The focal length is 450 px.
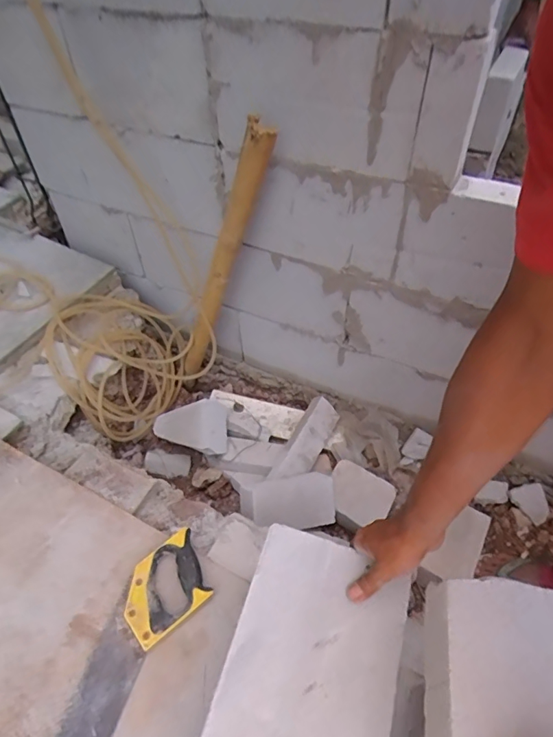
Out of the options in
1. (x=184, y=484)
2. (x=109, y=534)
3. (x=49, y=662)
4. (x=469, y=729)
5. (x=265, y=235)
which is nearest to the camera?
(x=469, y=729)

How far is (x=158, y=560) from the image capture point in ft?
2.28

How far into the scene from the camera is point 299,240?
2.971 ft

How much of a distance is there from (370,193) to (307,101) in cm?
17.7

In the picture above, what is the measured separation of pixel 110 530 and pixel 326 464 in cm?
53.6

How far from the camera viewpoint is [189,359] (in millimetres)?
1167

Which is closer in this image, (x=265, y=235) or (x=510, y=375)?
(x=510, y=375)

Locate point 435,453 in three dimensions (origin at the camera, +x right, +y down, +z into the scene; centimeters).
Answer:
(16.6, 8.9, 47.6)

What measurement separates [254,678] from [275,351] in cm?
73.9

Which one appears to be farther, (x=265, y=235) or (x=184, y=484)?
(x=184, y=484)

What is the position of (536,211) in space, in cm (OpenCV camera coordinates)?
(18.0, -10.9, 31.5)

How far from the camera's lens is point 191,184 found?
1035 mm

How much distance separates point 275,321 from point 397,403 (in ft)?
1.17

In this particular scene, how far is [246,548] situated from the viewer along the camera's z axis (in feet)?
2.48

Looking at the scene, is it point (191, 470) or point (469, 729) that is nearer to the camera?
point (469, 729)

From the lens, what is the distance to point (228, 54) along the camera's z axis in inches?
29.74

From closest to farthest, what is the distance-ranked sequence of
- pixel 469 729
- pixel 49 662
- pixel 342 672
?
1. pixel 469 729
2. pixel 342 672
3. pixel 49 662

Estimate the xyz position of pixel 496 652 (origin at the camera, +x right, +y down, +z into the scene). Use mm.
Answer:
(211, 273, 436)

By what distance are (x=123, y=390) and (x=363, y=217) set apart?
702mm

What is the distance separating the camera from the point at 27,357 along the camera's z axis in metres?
0.96

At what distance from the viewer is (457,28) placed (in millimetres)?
575

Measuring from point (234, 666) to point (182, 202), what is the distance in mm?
913

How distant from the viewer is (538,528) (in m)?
1.02
